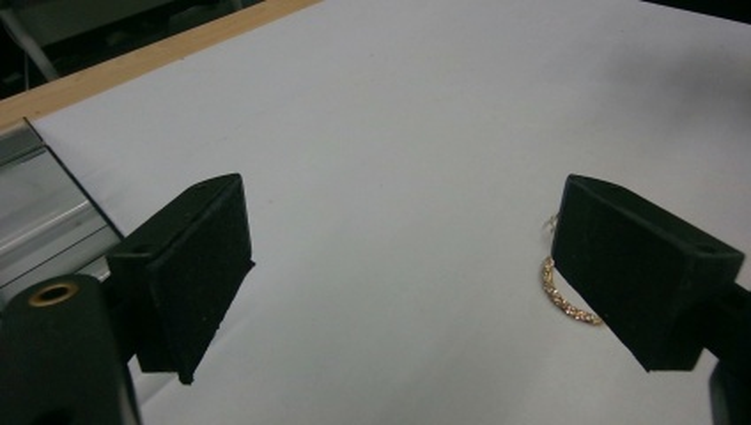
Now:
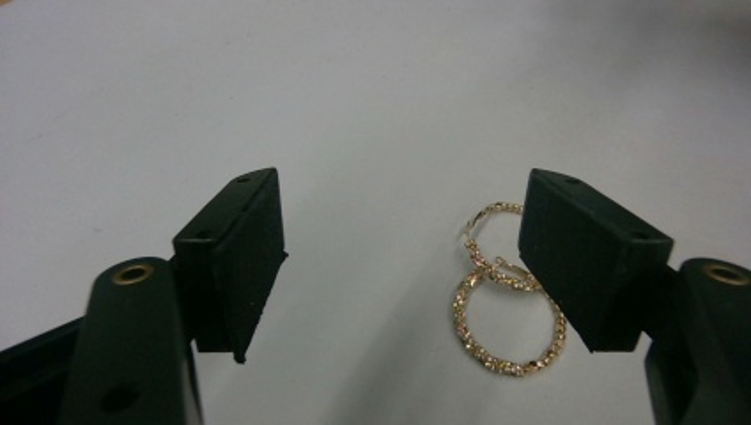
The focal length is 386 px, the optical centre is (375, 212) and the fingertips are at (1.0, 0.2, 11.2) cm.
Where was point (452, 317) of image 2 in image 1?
[541, 278]
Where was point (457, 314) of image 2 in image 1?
[546, 276]
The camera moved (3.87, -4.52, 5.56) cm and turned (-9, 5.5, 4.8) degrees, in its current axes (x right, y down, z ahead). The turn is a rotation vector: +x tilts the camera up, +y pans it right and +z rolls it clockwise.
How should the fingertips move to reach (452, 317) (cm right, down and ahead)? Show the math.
Same point in image 1: (541, 278)
Lens distortion: small
Corrected for the turn = (541, 278) rotated by (9, -5.5, -4.8) degrees = (499, 204)
Parallax in y = 204 - 317 = -113 px
Pixels from centre = 204 - 212 = -8 px
Depth = (focal length * move down - pixels from centre * move ahead) / parallax = (386 * (-4.52) - (-8) * 5.56) / (-113) = (-1744.72 - (-44.48)) / (-113) = -1700.24 / (-113) = 15.0 cm
Right of the camera = (x - centre x) * depth / focal length = (452 - 375) * 15.0 / 386 = 3.0 cm
Down from the camera = (y - centre y) * depth / focal length = (317 - 212) * 15.0 / 386 = 4.1 cm
From the fingertips = (right, down, depth) - fingertips = (3.0, 4.1, 15.0) - (1.0, 0.2, 11.2) = (2.0, 3.9, 3.8) cm
Between the fingers? no
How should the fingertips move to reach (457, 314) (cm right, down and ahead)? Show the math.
Same point in image 1: (546, 276)
Lens distortion: small
Corrected for the turn = (546, 276) rotated by (9, -5.5, -4.8) degrees = (504, 201)
Parallax in y = 201 - 314 = -113 px
Pixels from centre = 201 - 212 = -11 px
Depth = (focal length * move down - pixels from centre * move ahead) / parallax = (386 * (-4.52) - (-11) * 5.56) / (-113) = (-1744.72 - (-61.16)) / (-113) = -1683.56 / (-113) = 14.9 cm
Right of the camera = (x - centre x) * depth / focal length = (457 - 375) * 14.9 / 386 = 3.2 cm
Down from the camera = (y - centre y) * depth / focal length = (314 - 212) * 14.9 / 386 = 3.9 cm
From the fingertips = (right, down, depth) - fingertips = (3.2, 3.9, 14.9) - (1.0, 0.2, 11.2) = (2.2, 3.7, 3.7) cm
Between the fingers? no
